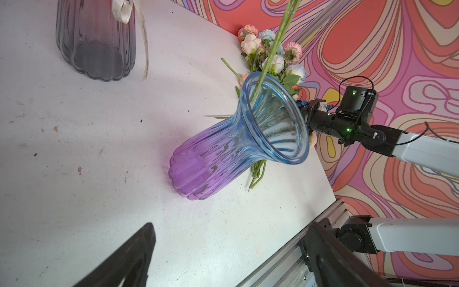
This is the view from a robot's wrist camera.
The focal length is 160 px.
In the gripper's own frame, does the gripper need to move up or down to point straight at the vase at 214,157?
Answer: down
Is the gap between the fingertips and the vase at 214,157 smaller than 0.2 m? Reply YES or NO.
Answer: YES
